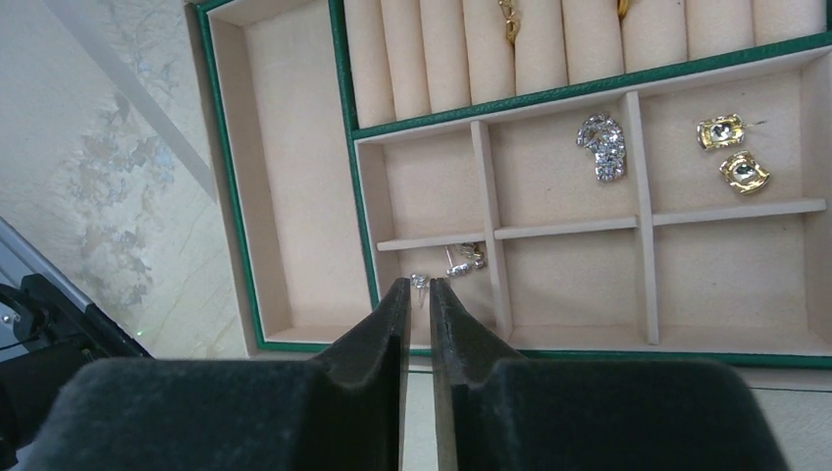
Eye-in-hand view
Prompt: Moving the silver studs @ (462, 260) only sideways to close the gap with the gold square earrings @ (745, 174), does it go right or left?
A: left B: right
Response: B

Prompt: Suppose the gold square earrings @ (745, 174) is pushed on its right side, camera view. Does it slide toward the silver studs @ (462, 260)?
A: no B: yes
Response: B

